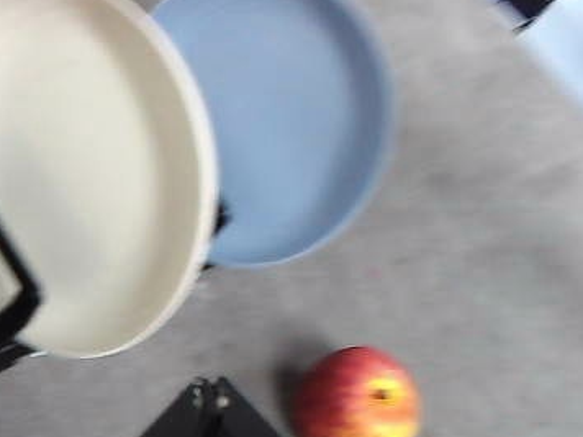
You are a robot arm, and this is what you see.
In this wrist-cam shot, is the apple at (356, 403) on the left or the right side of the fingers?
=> Right.
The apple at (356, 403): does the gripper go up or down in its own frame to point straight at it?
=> Down.
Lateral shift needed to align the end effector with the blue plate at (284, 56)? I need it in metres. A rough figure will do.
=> Right by 0.05m.
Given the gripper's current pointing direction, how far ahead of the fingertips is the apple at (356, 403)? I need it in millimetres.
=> About 286mm.
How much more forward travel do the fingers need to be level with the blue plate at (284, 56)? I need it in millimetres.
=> About 396mm.
